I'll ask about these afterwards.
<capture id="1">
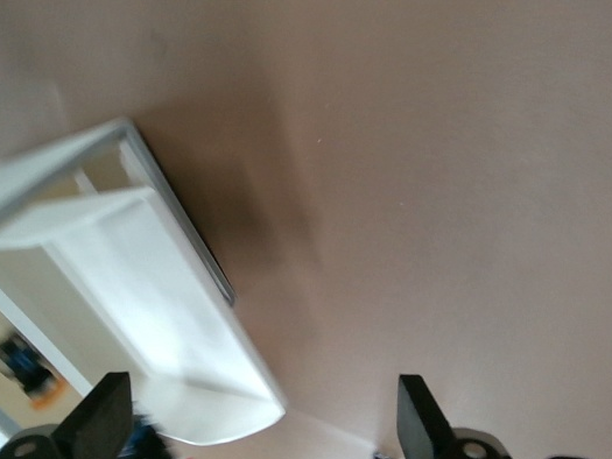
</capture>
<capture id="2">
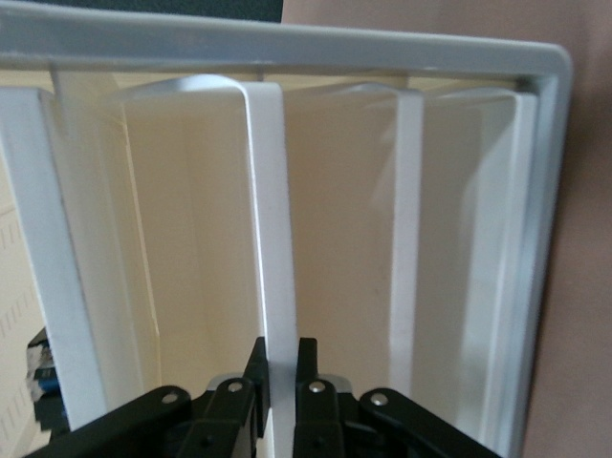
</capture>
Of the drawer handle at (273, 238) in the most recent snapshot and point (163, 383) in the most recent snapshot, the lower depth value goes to the drawer handle at (273, 238) in the most recent snapshot.
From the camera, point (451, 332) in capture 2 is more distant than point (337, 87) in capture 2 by 10.1 cm.
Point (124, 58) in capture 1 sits 45.7 cm from the camera.
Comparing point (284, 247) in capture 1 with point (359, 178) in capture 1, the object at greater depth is point (284, 247) in capture 1.
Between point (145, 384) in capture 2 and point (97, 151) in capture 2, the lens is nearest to point (97, 151) in capture 2.
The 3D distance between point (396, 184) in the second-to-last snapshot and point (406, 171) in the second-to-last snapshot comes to 1.7 cm.
